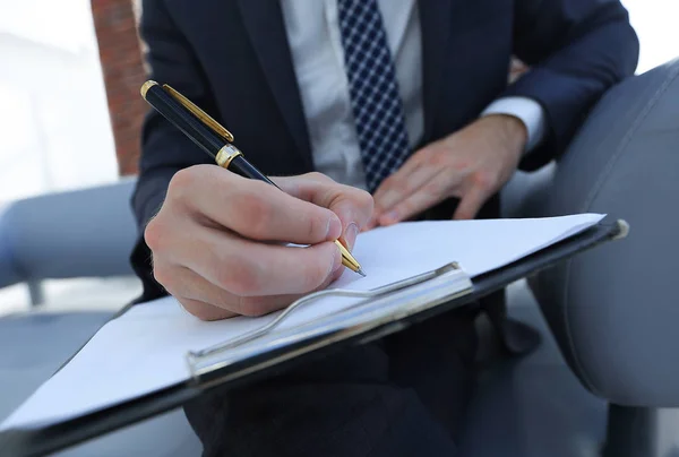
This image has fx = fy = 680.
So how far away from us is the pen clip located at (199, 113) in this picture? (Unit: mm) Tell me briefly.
Looks like 323 mm.
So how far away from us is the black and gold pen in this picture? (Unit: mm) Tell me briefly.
Looks like 314 mm.
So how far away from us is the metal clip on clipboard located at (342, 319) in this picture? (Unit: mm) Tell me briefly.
Looks like 222 mm.
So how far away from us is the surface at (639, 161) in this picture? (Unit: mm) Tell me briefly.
Looks like 330 mm.
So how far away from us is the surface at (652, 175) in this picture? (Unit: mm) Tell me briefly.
Looks like 325 mm.
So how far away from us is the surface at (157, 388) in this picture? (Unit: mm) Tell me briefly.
Looks like 213 mm.
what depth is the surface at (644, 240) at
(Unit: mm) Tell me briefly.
It's 326 mm away.
